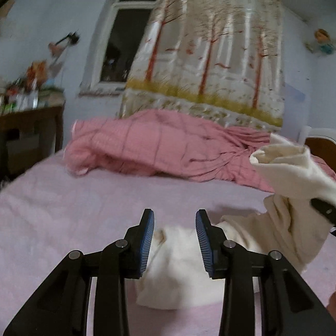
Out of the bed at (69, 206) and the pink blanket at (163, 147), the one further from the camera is the pink blanket.
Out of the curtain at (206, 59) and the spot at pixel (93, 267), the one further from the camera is the curtain at (206, 59).
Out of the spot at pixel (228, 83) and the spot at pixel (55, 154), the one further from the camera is the spot at pixel (228, 83).
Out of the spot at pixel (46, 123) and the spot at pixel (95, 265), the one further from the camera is the spot at pixel (46, 123).
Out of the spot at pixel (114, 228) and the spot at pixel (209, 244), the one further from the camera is the spot at pixel (114, 228).
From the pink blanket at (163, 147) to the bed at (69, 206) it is 14 in.
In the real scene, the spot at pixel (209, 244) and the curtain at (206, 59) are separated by 53 in, point to point.
